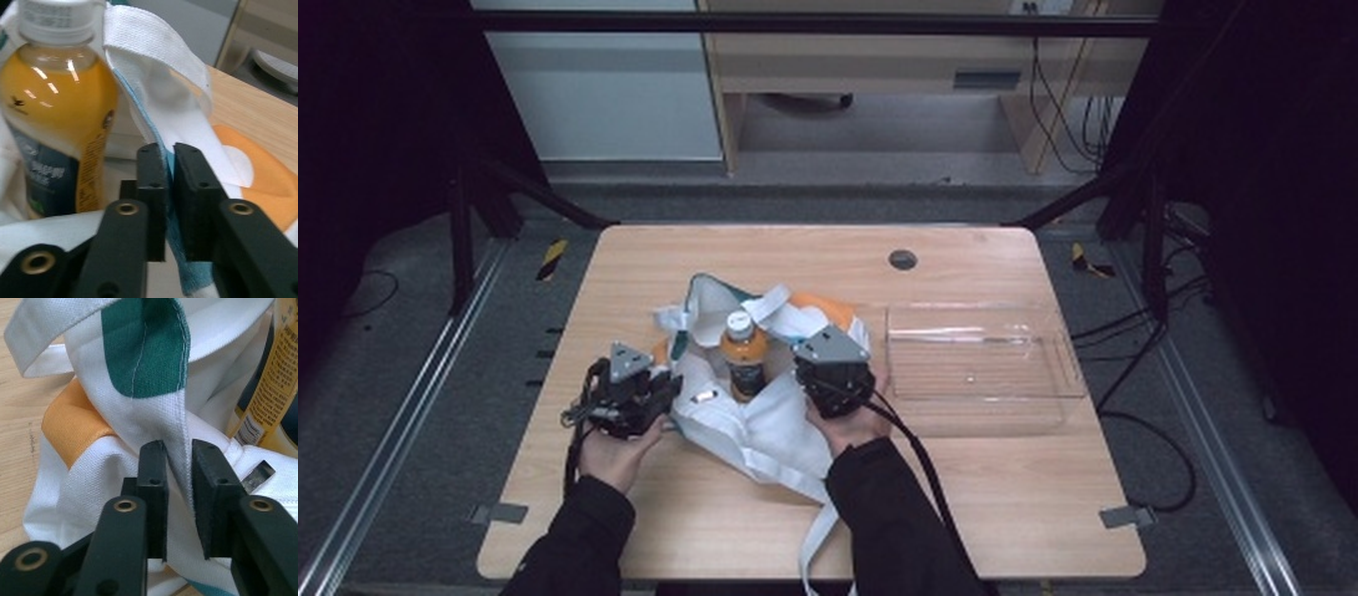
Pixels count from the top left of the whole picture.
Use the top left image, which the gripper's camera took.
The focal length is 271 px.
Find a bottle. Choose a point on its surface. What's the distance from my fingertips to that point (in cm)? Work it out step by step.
Where the fingertips would meet: pixel (165, 164), depth ≈ 11.2 cm
Bottle: pixel (57, 106), depth ≈ 12.2 cm
Ahead = object depth - fingertip depth = 12.2 - 11.2 = 1.0 cm
Right of the fingertips ≈ -4.8 cm
Down from the fingertips ≈ -2.6 cm
Distance = √(ahead² + right² + down²) = √(1.0² + (-4.8)² + (-2.6)²) = 5.5 cm
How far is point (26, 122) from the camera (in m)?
0.127
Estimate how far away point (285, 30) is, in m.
1.197
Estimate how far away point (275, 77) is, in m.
1.829
